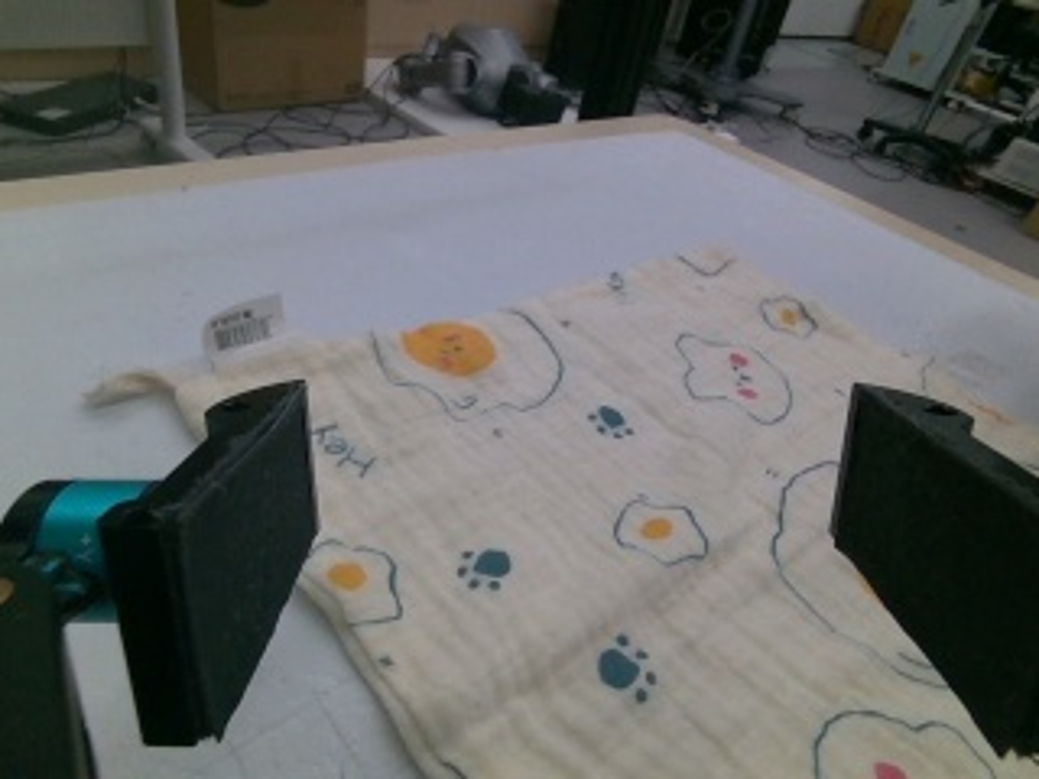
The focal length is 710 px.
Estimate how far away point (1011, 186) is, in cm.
286.0
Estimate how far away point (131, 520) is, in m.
0.062
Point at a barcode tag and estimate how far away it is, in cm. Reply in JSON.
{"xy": [245, 326], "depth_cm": 25.4}
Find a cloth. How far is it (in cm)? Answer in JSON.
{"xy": [605, 611], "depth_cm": 19.0}
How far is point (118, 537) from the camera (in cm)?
6.2
